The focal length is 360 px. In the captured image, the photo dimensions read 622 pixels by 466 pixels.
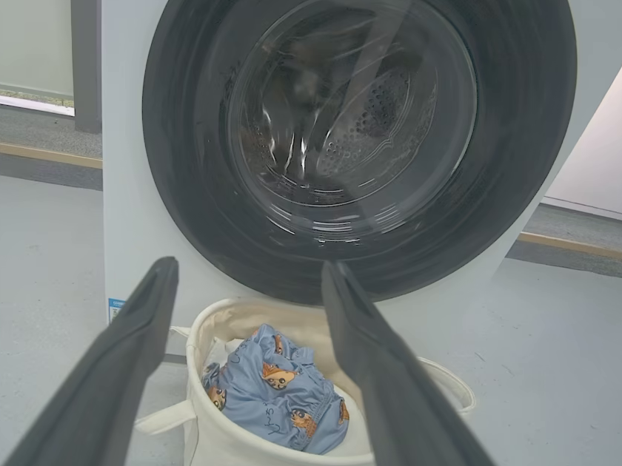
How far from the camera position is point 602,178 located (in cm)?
177.6

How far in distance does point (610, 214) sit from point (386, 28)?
6.424 ft

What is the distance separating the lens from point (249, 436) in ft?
1.221

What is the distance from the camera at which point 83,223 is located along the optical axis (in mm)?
969

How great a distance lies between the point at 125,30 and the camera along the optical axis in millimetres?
372

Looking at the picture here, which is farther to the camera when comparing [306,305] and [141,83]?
[306,305]

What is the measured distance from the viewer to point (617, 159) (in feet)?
5.683

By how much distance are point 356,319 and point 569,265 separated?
6.043 ft

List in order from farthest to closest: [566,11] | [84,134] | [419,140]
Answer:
[84,134] > [419,140] > [566,11]

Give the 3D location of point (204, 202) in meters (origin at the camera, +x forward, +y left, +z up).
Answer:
(0.455, 0.138, 0.038)

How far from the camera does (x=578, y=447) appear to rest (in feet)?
2.625

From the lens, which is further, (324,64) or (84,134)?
(84,134)

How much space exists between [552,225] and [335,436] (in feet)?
5.009

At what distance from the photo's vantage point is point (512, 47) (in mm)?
431

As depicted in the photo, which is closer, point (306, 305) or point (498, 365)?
point (306, 305)

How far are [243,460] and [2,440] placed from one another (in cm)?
39.1

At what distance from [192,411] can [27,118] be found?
4.427 feet

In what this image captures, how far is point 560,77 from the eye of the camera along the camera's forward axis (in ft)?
1.405

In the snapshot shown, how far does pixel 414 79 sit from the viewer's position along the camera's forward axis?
0.476 m

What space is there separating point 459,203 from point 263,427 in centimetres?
39.0

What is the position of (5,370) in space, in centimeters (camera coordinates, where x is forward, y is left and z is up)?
(54.7, 52.3, -24.0)

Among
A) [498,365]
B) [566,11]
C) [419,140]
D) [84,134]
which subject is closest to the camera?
[566,11]

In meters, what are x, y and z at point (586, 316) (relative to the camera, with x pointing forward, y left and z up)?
(1.297, -0.893, -0.274)
